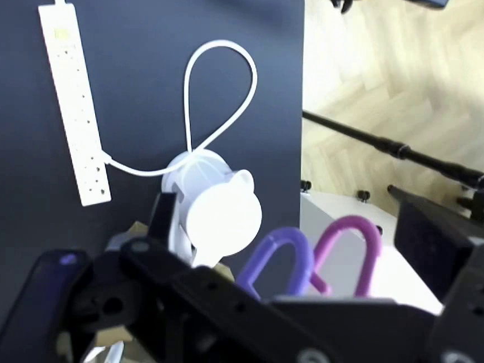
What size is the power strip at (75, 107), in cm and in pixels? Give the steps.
Real size ≈ 32.8 cm
Edge pixels: (55, 3), (94, 204)
Apparent size = √((94 − 55)² + (204 − 3)²) = 205 px
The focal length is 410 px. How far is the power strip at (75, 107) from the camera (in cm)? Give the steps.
Depth = focal length × real size ÷ apparent size = 410 × 32.8 ÷ 205 = 65.6 cm
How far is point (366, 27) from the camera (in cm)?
165.6
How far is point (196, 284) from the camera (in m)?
0.092
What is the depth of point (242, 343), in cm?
7.4
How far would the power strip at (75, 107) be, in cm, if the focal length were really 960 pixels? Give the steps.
Depth = focal length × real size ÷ apparent size = 960 × 32.8 ÷ 205 = 153.6 cm
